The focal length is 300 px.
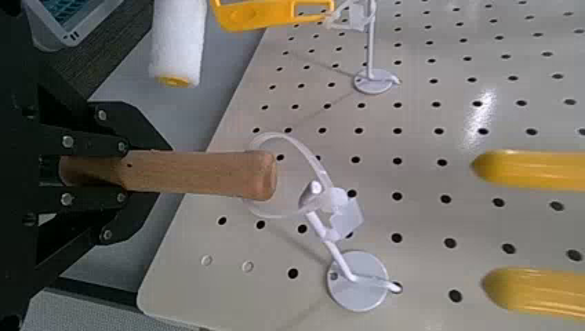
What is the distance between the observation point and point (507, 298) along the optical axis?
7.7cm

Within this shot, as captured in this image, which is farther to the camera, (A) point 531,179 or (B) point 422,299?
(B) point 422,299

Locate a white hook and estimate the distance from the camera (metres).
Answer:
(340, 258), 0.141 metres

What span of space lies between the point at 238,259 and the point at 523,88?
0.243 meters

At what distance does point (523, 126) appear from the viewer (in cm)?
20.5

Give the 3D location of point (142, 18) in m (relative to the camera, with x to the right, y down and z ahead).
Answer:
(-0.259, -0.257, 0.508)

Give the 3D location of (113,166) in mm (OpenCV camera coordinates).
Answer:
(-67, 0, 110)

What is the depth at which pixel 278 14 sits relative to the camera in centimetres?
22.4

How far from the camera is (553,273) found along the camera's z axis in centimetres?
7.7

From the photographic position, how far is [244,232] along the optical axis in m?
0.199

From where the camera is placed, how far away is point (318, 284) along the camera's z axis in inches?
6.66

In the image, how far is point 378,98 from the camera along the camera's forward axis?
9.85 inches

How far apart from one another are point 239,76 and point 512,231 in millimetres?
311

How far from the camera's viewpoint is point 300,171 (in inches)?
8.68

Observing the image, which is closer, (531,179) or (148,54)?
(531,179)

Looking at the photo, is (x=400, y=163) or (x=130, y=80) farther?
(x=130, y=80)

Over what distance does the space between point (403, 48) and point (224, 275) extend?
0.254 metres
